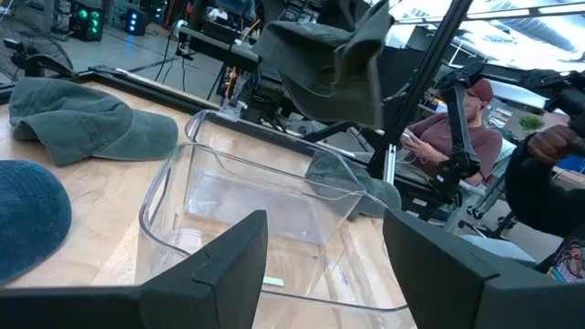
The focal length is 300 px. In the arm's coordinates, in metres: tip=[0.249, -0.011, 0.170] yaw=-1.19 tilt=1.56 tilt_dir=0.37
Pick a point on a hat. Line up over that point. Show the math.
Hat: pixel (68, 115)
Going straight down, the gripper lands: below the picture
Error right in the picture ≈ -0.271 m
Error up in the picture ≈ 0.272 m
Picture right, in the arm's axes = (cos(yaw), sin(yaw)) = (cos(-1.19), sin(-1.19)) = (0.372, -0.928)
Picture up, in the arm's axes = (-sin(yaw), cos(yaw)) = (0.928, 0.372)
Move = error right × picture right + error up × picture up = -0.271 × (0.372, -0.928) + 0.272 × (0.928, 0.372) = (0.152, 0.353) m
Target = tip + move = (0.249, -0.011) + (0.152, 0.353) = (0.401, 0.342) m
Length of the move = √(0.152² + 0.353²) = 0.384 m
Already lined up (within 0.02 m)? 0.384 ≥ 0.02, so no
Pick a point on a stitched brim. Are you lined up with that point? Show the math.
Stitched brim: pixel (147, 143)
Going straight down, the gripper lands: below the picture
Error right in the picture ≈ -0.198 m
Error up in the picture ≈ 0.345 m
Picture right, in the arm's axes = (cos(yaw), sin(yaw)) = (cos(-1.19), sin(-1.19)) = (0.372, -0.928)
Picture up, in the arm's axes = (-sin(yaw), cos(yaw)) = (0.928, 0.372)
Move = error right × picture right + error up × picture up = -0.198 × (0.372, -0.928) + 0.345 × (0.928, 0.372) = (0.247, 0.312) m
Target = tip + move = (0.249, -0.011) + (0.247, 0.312) = (0.496, 0.301) m
Length of the move = √(0.247² + 0.312²) = 0.398 m
Lined up (within 0.02 m)? 0.398 ≥ 0.02, so no
